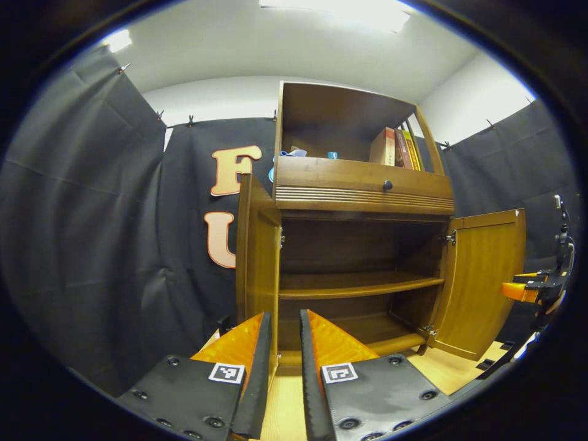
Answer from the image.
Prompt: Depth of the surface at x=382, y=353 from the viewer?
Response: about 44.4 centimetres

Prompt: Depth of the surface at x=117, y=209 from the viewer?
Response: about 54.0 centimetres

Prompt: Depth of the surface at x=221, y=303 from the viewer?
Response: about 93.3 centimetres

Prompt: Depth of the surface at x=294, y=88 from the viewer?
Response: about 62.4 centimetres

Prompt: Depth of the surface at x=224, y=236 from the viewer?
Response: about 93.2 centimetres

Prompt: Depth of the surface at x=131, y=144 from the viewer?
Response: about 60.5 centimetres

